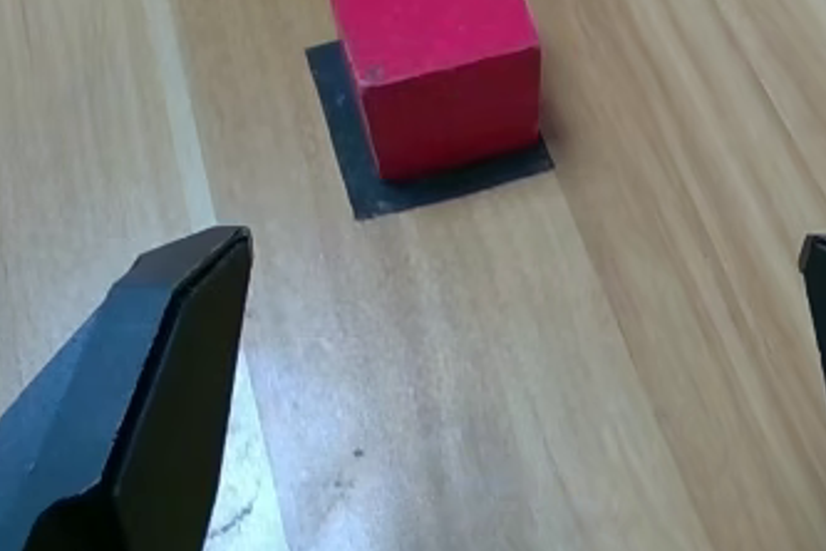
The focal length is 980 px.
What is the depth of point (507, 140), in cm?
23.0
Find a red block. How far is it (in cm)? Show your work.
Position in the image: (427, 1)
Edges: (351, 70), (531, 21)
Apparent size = √((531 − 351)² + (70 − 21)²) = 187 px
Actual size ≈ 3.9 cm
Distance from the camera = focal length × actual size ÷ apparent size = 980 × 3.9 ÷ 187 = 20.4 cm
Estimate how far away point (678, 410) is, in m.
0.204
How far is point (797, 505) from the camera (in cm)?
19.3
